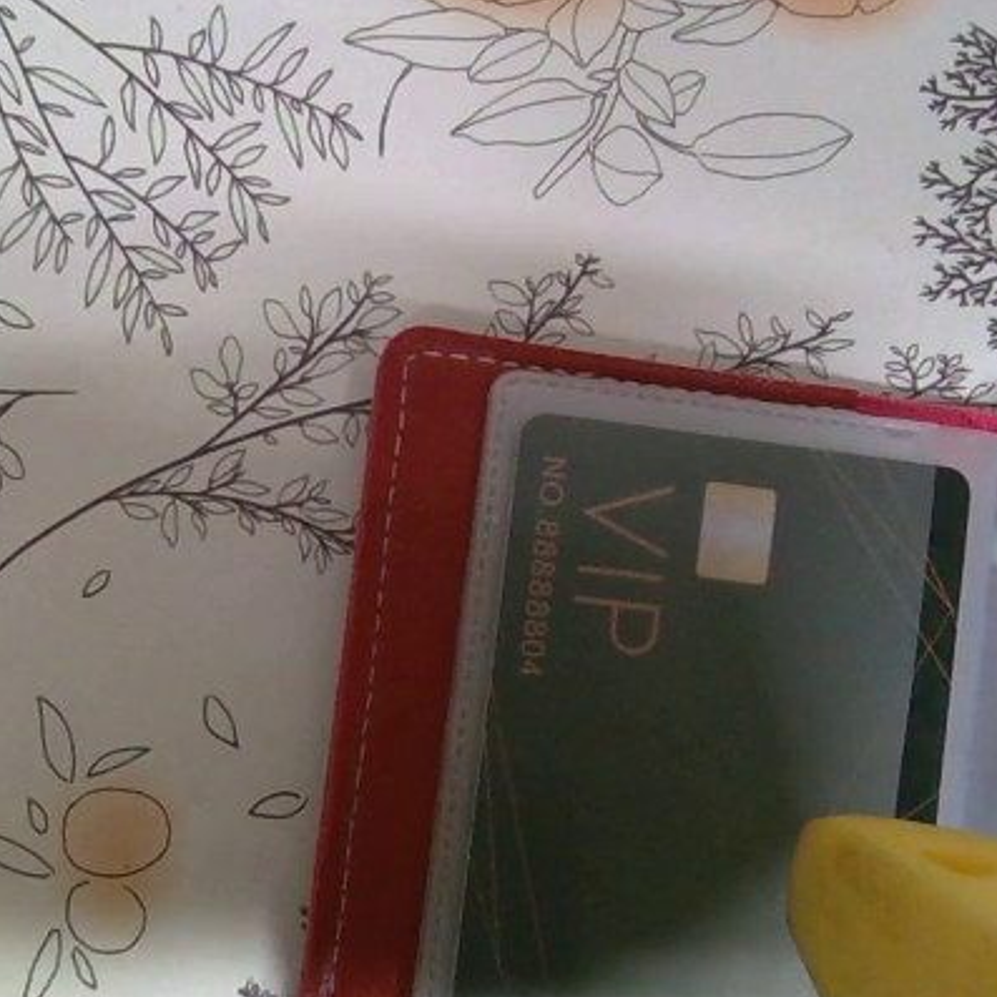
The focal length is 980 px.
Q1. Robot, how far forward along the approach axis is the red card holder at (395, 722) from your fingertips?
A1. around 22 mm

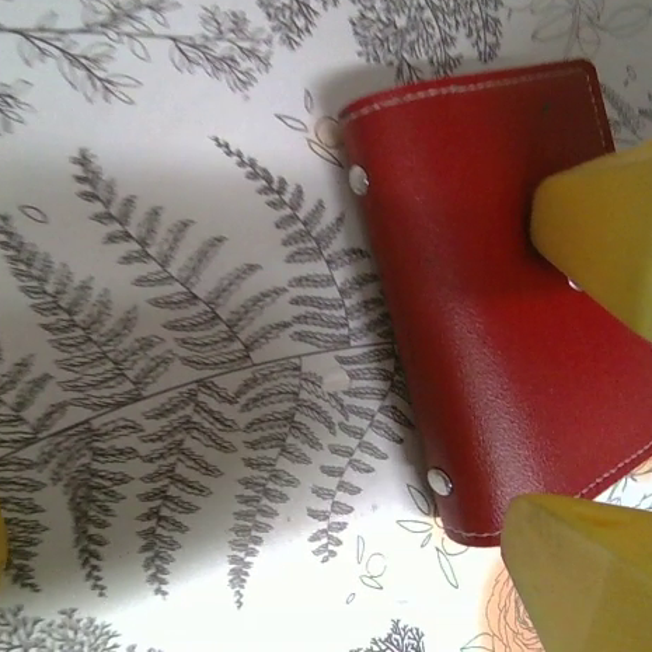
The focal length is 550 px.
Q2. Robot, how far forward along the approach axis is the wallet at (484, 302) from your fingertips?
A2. around 41 mm

